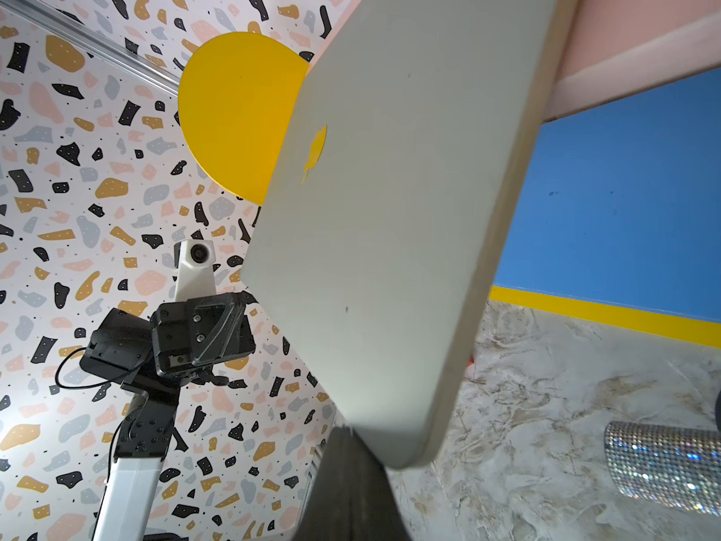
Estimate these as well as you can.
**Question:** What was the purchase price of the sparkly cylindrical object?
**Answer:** The photo cannot show its price.

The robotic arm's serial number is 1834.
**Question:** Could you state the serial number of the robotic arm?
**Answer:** 1834

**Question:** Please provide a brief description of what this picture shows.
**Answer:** A pale panel with a rounded corner is seen close up in front of a speckled terrazzo-patterned backdrop, with a black-and-white robotic arm, a yellow rounded shape, a blue surface and a glittering cylinder around it.

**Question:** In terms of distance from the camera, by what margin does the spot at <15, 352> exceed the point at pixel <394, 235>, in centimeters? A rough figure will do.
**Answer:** About 50 cm.

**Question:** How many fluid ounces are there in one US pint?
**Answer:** 16 fluid ounces

